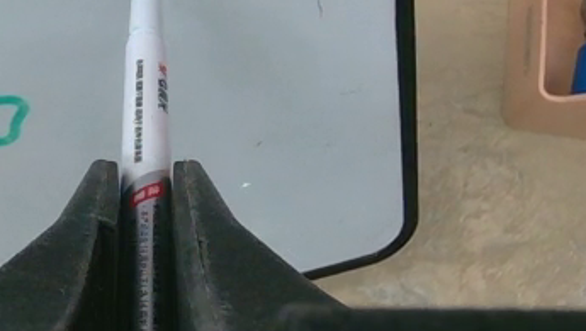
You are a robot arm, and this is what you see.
### Pixel (22, 172) to pixel (564, 131), how far, in inches? A rough figure will do.
9

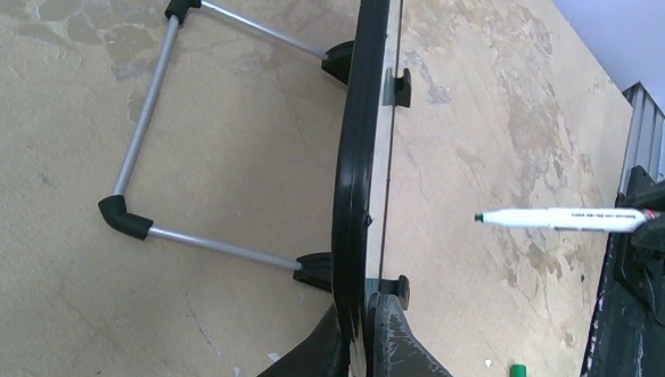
### Pixel (470, 106) to pixel (641, 322), how far, in inches? A rough figure will do.
11

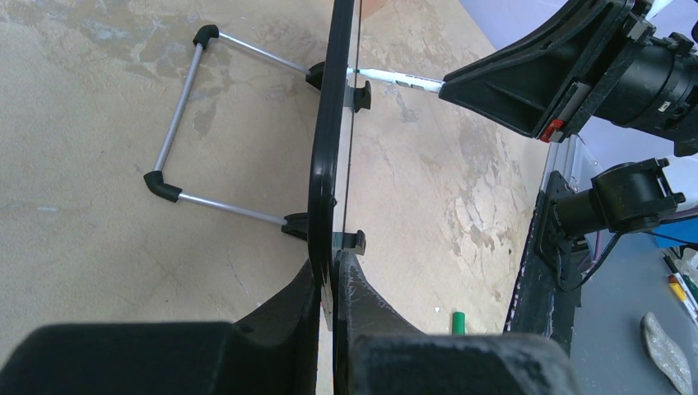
### Pixel (531, 90) to pixel (249, 256), how far, in inches? A rough figure will do.
9

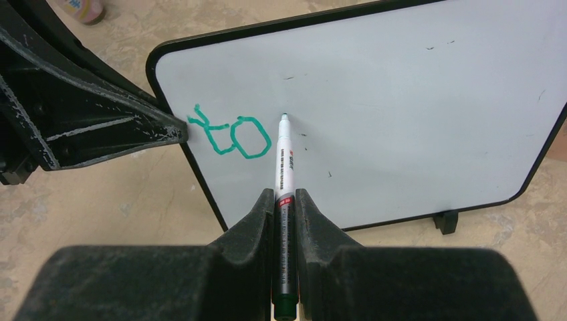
### Pixel (217, 81) to pixel (238, 208), how far, in inches? A rough figure will do.
5

